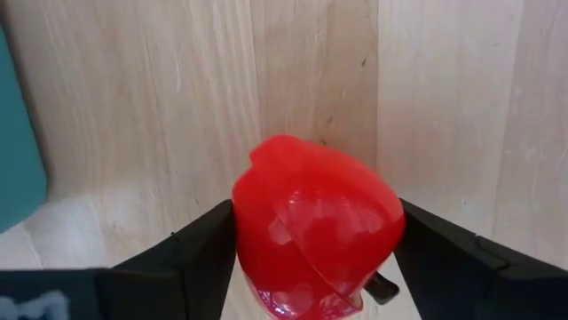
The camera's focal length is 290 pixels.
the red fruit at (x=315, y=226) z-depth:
74 mm
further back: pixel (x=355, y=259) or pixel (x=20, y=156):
Pixel (x=20, y=156)
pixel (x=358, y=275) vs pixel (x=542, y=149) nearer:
Pixel (x=358, y=275)
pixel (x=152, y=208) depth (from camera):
141 mm
